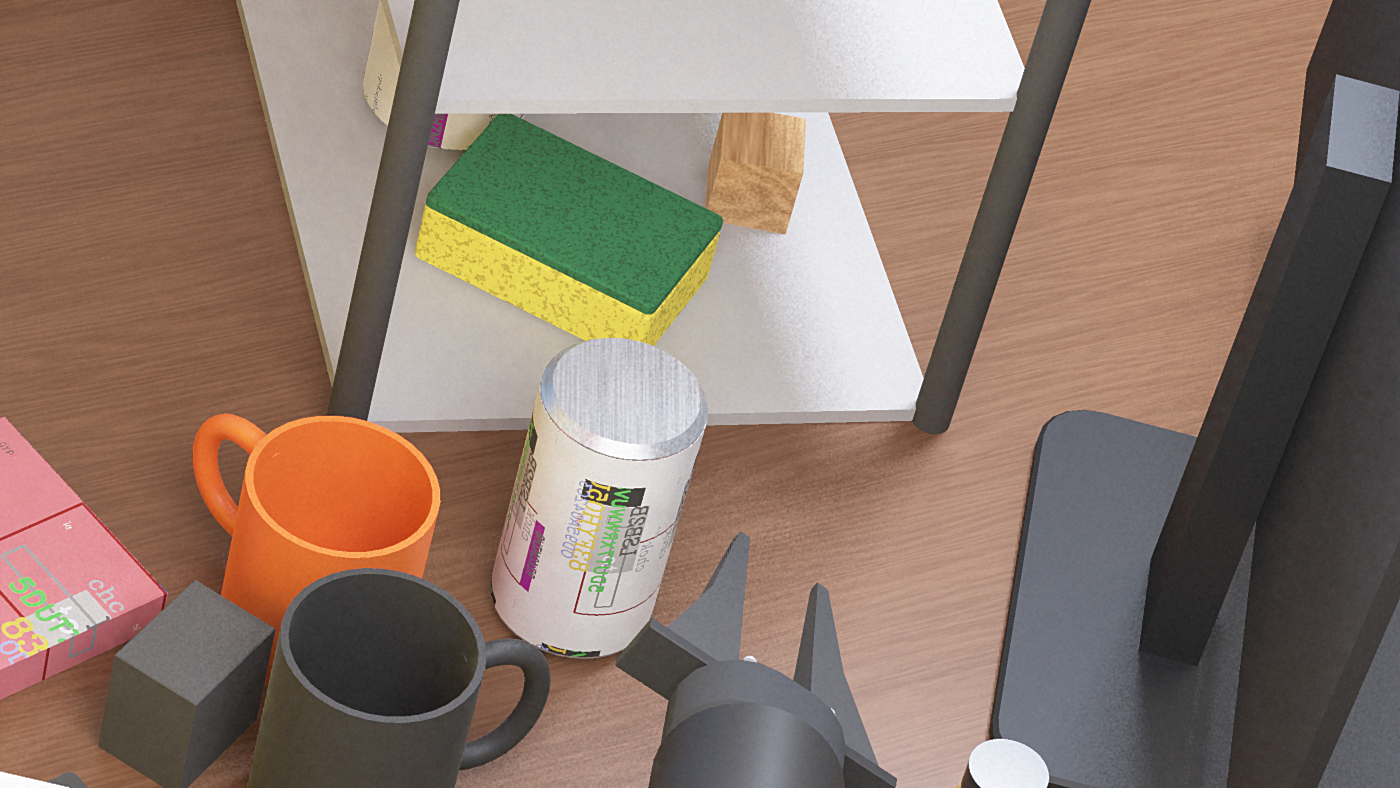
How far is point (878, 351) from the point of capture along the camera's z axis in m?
2.152

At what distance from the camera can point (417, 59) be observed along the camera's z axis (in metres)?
1.911

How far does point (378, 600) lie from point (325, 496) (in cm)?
10.8

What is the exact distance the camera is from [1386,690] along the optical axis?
6.769 feet

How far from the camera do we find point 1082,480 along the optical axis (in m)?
2.116

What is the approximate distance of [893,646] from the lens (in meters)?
2.038

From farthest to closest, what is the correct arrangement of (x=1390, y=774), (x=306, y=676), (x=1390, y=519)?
(x=1390, y=774) > (x=306, y=676) > (x=1390, y=519)

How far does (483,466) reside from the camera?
2.064 m

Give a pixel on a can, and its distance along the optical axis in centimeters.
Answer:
(597, 496), 192.9 centimeters

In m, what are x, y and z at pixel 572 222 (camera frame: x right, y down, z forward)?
(-0.054, -0.072, 2.117)

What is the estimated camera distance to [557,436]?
192.2 cm

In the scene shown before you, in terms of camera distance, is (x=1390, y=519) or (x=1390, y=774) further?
(x=1390, y=774)

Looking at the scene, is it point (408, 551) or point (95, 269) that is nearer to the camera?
point (408, 551)

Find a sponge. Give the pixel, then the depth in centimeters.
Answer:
[567, 234], 211.1 centimeters

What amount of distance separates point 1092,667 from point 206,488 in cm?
36.6

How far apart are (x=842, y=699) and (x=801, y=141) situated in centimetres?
44.6

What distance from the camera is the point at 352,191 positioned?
2157 millimetres

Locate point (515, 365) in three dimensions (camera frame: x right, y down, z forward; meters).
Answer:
(-0.077, -0.012, 2.101)

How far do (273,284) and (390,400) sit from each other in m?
0.085
